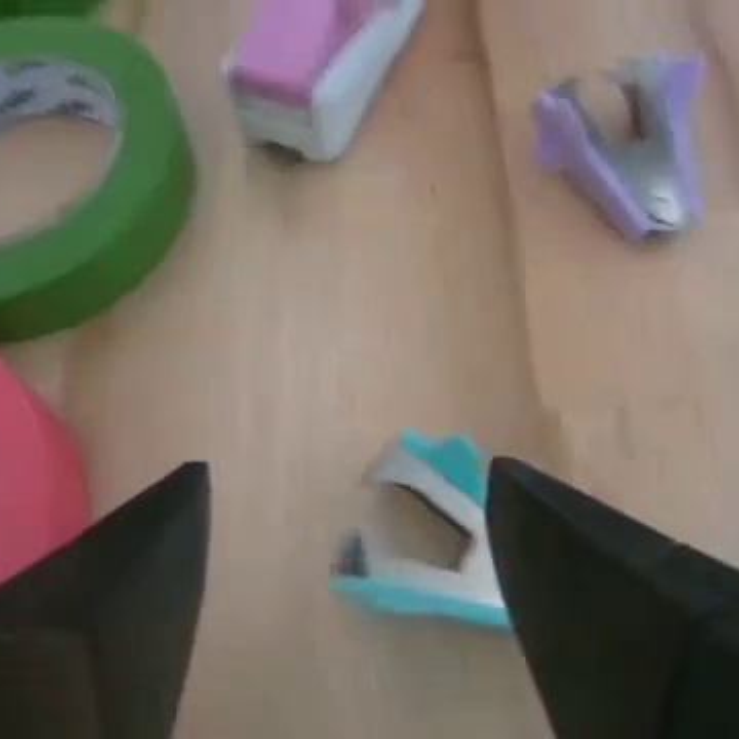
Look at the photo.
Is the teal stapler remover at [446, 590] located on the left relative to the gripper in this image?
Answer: no
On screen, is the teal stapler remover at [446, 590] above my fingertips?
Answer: no
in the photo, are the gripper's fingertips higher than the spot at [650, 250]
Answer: no
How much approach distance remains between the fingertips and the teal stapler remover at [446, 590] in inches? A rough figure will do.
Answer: roughly 1 in
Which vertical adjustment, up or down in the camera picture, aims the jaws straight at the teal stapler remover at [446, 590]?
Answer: down
